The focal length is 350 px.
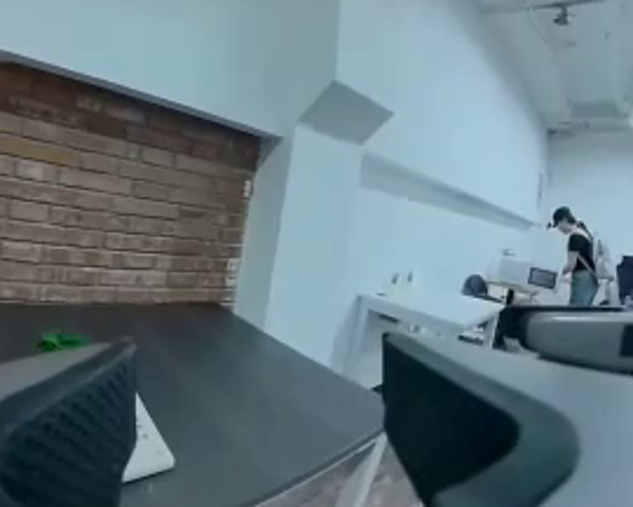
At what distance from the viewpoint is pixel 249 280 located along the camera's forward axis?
1.335 m

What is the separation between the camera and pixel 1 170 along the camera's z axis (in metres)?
0.707

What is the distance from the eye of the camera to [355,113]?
1.281 meters

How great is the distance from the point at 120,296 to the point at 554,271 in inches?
138.32

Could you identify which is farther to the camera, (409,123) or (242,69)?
(409,123)

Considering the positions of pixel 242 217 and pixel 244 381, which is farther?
pixel 242 217

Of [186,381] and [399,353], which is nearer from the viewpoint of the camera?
[399,353]

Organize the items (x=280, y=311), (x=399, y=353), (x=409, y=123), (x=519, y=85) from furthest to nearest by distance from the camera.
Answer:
(x=519, y=85) → (x=409, y=123) → (x=280, y=311) → (x=399, y=353)

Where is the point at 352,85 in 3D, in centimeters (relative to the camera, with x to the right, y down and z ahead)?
(14.1, -57.7, 114.5)

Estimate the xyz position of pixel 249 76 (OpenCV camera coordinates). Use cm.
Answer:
(-21.7, -59.4, 107.1)

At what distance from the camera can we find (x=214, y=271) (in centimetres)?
130.5

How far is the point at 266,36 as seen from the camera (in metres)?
1.079

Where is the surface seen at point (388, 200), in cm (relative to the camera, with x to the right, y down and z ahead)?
(42.8, -30.3, 209.4)

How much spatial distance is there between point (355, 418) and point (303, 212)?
0.757 metres

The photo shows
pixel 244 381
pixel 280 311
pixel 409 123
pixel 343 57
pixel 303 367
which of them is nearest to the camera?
pixel 244 381

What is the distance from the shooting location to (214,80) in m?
0.981

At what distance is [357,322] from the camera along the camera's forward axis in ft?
6.766

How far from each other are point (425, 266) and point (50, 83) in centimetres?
247.6

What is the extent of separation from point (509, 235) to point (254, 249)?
3912 millimetres

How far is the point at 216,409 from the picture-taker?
686 millimetres

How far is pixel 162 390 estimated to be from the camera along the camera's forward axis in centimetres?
68.7

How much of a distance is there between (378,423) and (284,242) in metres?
0.698

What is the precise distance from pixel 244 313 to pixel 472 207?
2516 millimetres
